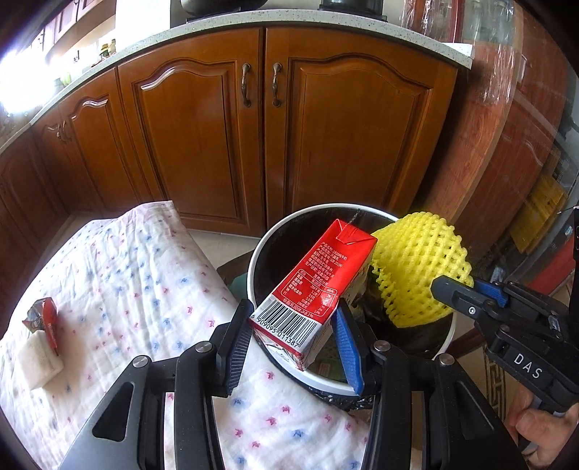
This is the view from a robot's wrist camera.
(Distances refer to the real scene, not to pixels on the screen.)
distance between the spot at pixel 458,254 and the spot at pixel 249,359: 18 cm
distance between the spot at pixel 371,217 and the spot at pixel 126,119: 78 cm
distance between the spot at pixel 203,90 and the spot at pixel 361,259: 59 cm
